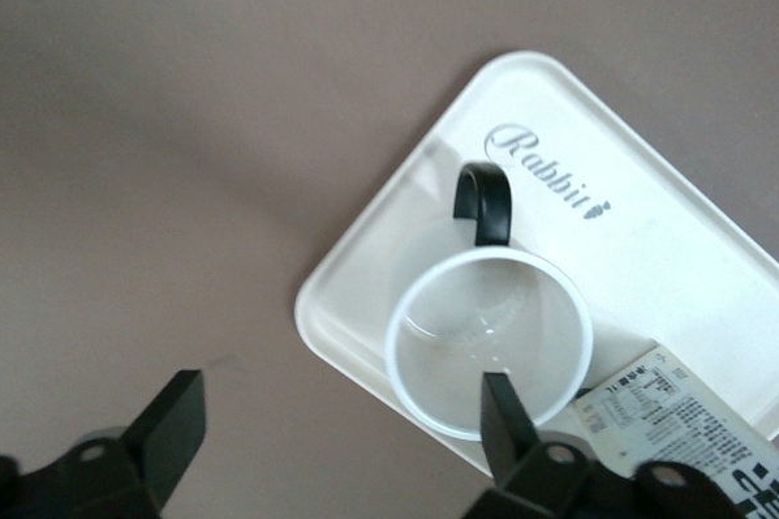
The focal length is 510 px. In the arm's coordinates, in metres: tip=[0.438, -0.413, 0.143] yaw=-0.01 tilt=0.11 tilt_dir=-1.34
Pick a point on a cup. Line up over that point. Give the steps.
Cup: pixel (490, 307)
Going straight down, the gripper lands at: (350, 267)
Error right in the picture: about 0.085 m
Error up in the picture: about -0.026 m
Picture right, in the arm's axes = (cos(yaw), sin(yaw)) = (cos(-0.01), sin(-0.01)) = (1.000, -0.010)
Picture up, in the arm's axes = (-sin(yaw), cos(yaw)) = (0.010, 1.000)
Move = error right * picture right + error up * picture up = 0.085 * (1.000, -0.010) + (-0.026) * (0.010, 1.000) = (0.085, -0.027) m
New position = tip + move = (0.438, -0.413) + (0.085, -0.027) = (0.523, -0.440) m
Length of the move = sqrt(0.085^2 + (-0.027)^2) = 0.089 m
Lined up before moving (within 0.02 m)? 0.089 >= 0.02, so no
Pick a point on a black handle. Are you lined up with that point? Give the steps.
Black handle: pixel (483, 192)
Going straight down, the gripper lands at: (350, 267)
Error right in the picture: about 0.063 m
Error up in the picture: about 0.056 m
Picture right, in the arm's axes = (cos(yaw), sin(yaw)) = (cos(-0.01), sin(-0.01)) = (1.000, -0.010)
Picture up, in the arm's axes = (-sin(yaw), cos(yaw)) = (0.010, 1.000)
Move = error right * picture right + error up * picture up = 0.063 * (1.000, -0.010) + 0.056 * (0.010, 1.000) = (0.064, 0.055) m
New position = tip + move = (0.438, -0.413) + (0.064, 0.055) = (0.502, -0.358) m
Length of the move = sqrt(0.064^2 + 0.055^2) = 0.084 m
Lined up (within 0.02 m)? 0.084 >= 0.02, so no
